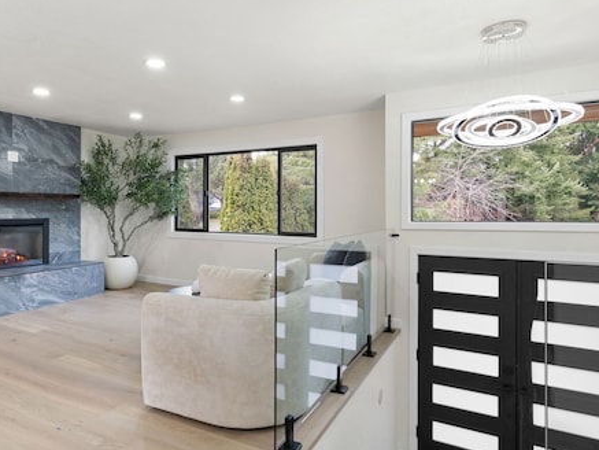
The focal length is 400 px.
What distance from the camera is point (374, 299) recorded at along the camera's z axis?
3818 millimetres

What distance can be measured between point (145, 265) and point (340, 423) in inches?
201

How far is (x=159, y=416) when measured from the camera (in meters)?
2.44

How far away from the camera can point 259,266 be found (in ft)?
19.4

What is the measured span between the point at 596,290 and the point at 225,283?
2.92 metres

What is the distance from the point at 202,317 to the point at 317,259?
78 centimetres

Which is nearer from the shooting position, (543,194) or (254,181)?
(543,194)

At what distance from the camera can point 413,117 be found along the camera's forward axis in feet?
13.4

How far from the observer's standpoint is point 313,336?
98.7 inches

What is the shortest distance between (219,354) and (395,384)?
2460mm

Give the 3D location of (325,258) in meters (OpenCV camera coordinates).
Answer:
(0.16, 0.22, 2.67)

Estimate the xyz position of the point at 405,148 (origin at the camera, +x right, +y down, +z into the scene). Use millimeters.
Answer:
(1033, -765, 4105)

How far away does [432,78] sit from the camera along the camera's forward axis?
3739mm

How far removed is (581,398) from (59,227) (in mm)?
6306

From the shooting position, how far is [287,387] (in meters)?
2.24

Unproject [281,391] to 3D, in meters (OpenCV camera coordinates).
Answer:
(-0.11, 0.91, 2.20)

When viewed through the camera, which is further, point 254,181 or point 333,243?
point 254,181

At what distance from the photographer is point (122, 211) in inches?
263

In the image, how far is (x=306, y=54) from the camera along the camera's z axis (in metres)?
3.12

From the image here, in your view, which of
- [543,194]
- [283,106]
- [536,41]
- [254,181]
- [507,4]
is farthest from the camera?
[254,181]

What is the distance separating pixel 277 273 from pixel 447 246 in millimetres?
2371

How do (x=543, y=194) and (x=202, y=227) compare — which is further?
(x=202, y=227)

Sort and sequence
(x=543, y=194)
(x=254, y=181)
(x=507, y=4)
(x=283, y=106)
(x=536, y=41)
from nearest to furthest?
(x=507, y=4)
(x=536, y=41)
(x=543, y=194)
(x=283, y=106)
(x=254, y=181)
